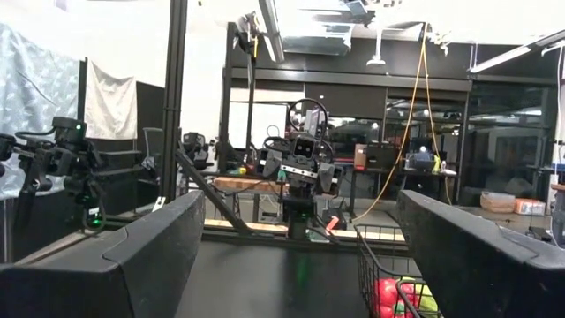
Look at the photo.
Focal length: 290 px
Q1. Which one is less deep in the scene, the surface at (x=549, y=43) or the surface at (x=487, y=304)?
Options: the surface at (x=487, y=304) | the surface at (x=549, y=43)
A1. the surface at (x=487, y=304)

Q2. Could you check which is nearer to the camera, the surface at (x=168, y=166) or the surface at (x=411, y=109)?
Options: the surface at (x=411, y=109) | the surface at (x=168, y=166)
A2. the surface at (x=168, y=166)

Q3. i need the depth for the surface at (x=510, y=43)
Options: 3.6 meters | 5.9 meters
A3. 3.6 meters

